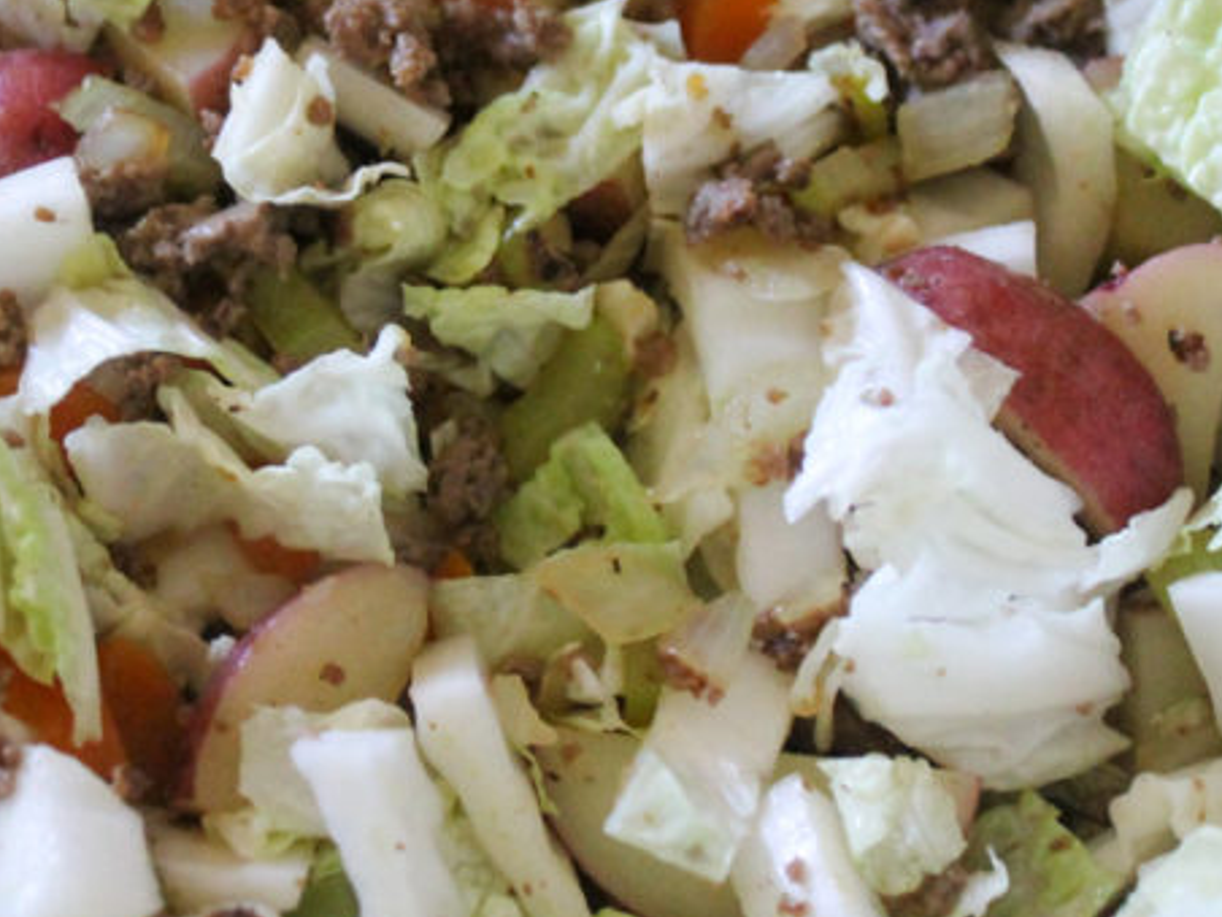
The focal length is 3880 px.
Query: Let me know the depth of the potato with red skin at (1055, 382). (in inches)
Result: 18.4 in
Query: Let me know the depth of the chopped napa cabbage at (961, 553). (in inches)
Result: 17.9 in
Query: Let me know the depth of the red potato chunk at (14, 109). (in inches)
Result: 19.3 in
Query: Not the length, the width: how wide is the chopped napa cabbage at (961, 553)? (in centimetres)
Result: 4.4 cm
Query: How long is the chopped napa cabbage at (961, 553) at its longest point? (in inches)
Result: 2.5 in
